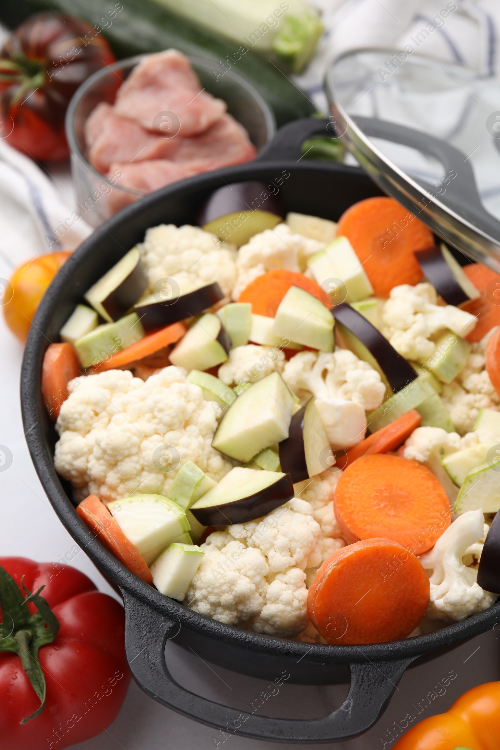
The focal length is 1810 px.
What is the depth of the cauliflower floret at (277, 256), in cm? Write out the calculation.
Endpoints: (235, 283), (325, 244)
Actual size: about 4.1 cm
Size in pixels = sqrt((325 - 235)^2 + (283 - 244)^2) = 98 px
Depth = focal length * actual size / size in pixels = 1810 * 4.1 / 98 = 75.7 cm
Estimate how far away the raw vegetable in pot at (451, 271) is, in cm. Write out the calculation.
Endpoints: (425, 249), (465, 302)
Actual size: about 2.7 cm
Size in pixels = sqrt((465 - 425)^2 + (302 - 249)^2) = 66 px
Depth = focal length * actual size / size in pixels = 1810 * 2.7 / 66 = 74.0 cm
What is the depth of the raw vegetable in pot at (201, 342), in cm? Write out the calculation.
Endpoints: (204, 313), (204, 370)
Actual size: about 2.3 cm
Size in pixels = 370 - 313 = 57 px
Depth = focal length * actual size / size in pixels = 1810 * 2.3 / 57 = 73.0 cm
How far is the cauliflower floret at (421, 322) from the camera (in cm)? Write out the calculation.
Endpoints: (393, 287), (463, 337)
Actual size: about 3.5 cm
Size in pixels = sqrt((463 - 393)^2 + (337 - 287)^2) = 86 px
Depth = focal length * actual size / size in pixels = 1810 * 3.5 / 86 = 73.7 cm
